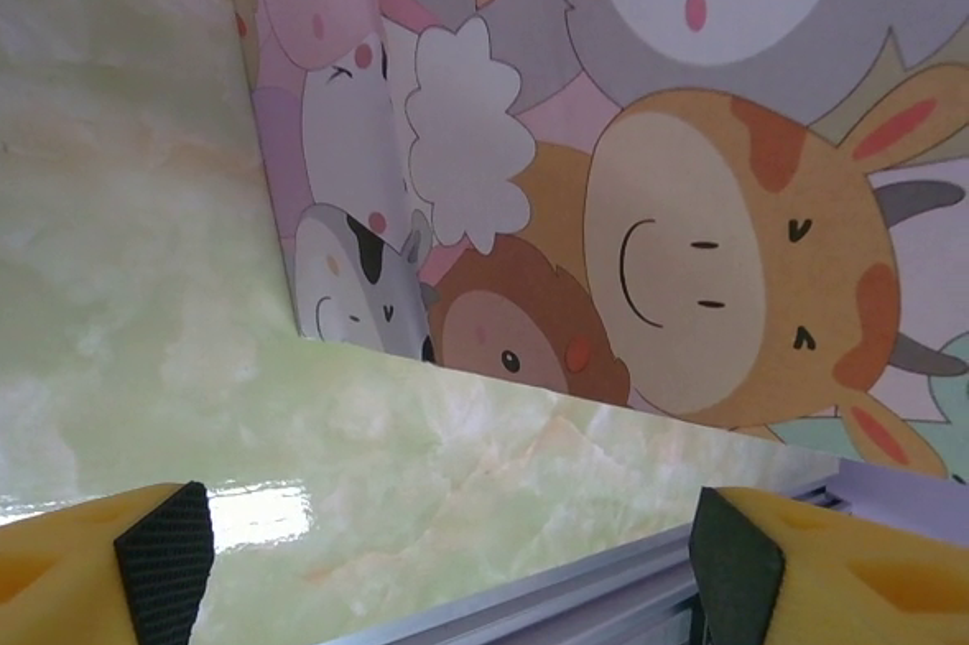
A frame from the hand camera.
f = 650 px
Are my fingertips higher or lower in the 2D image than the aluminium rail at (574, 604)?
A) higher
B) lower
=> A) higher
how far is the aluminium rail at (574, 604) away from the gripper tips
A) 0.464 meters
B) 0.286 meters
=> B) 0.286 meters
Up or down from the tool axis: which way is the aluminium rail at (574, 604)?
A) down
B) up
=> A) down
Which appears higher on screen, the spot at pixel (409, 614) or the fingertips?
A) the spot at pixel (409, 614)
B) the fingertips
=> B) the fingertips
